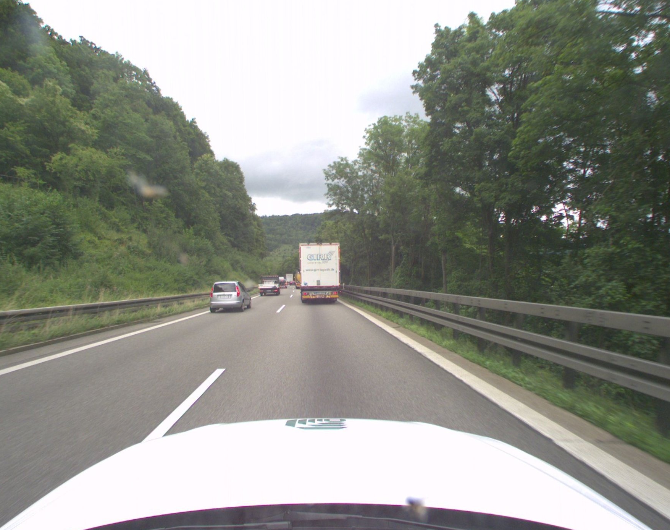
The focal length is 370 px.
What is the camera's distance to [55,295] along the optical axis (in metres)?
16.5

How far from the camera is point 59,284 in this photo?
19.0 m

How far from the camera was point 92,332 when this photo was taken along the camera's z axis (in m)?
10.5

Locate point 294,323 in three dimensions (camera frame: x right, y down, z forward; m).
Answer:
(-1.45, 2.02, 12.68)

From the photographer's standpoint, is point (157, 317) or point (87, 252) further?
point (87, 252)

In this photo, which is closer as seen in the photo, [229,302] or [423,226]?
[229,302]

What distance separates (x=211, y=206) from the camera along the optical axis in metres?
55.2

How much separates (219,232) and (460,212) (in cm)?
5392

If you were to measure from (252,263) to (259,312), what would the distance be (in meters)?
54.0

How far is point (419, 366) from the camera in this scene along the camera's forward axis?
6.33 meters

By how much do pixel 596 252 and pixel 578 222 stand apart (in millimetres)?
958

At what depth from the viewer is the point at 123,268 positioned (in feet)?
89.2

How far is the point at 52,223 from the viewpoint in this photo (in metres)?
24.6

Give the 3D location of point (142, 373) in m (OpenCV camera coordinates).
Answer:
(-3.15, 1.74, 5.78)

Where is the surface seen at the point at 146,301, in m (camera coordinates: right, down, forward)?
(-8.30, 1.60, 15.66)

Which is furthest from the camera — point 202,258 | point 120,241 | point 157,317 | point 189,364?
point 202,258

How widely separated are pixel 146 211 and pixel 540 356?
5753 cm

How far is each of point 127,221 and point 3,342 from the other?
36751 millimetres

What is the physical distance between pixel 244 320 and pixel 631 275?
38.4 ft

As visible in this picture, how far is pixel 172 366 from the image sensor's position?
6326 mm

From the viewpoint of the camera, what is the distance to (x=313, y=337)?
9.49 m

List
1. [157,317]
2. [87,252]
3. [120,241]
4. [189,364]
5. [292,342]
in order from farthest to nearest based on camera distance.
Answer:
[120,241] > [87,252] > [157,317] > [292,342] > [189,364]

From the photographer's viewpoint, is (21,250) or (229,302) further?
(21,250)
